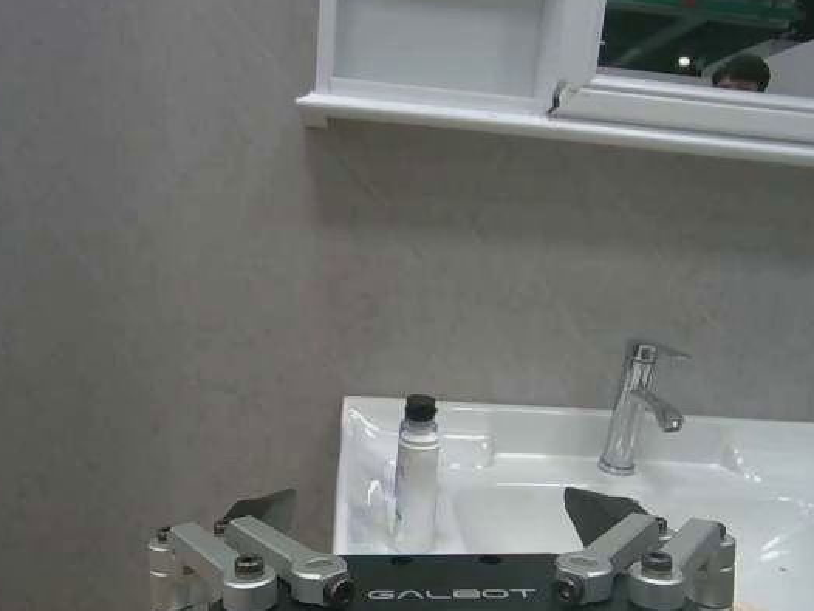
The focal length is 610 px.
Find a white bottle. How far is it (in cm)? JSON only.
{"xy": [417, 471], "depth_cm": 57.5}
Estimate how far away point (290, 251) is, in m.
0.836
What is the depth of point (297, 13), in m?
0.771
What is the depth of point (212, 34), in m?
0.770
